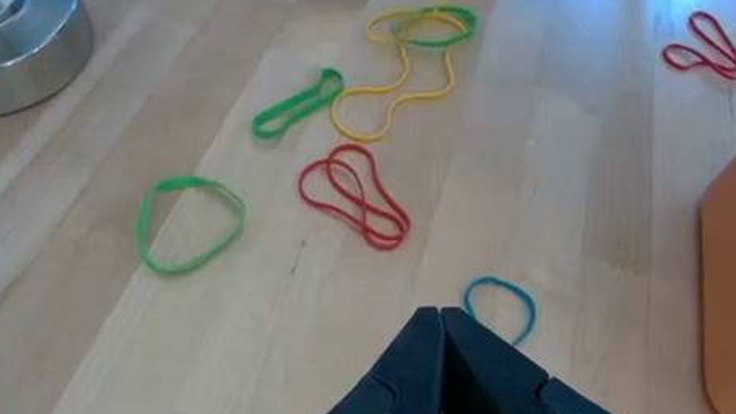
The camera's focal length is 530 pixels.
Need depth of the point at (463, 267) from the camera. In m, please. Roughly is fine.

around 0.30 metres

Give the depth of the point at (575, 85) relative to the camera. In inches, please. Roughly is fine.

around 16 inches

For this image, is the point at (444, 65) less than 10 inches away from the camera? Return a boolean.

false

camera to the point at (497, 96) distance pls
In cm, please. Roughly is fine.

around 38 centimetres

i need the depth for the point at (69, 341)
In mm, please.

around 243 millimetres

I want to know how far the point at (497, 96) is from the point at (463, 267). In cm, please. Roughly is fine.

around 14 centimetres

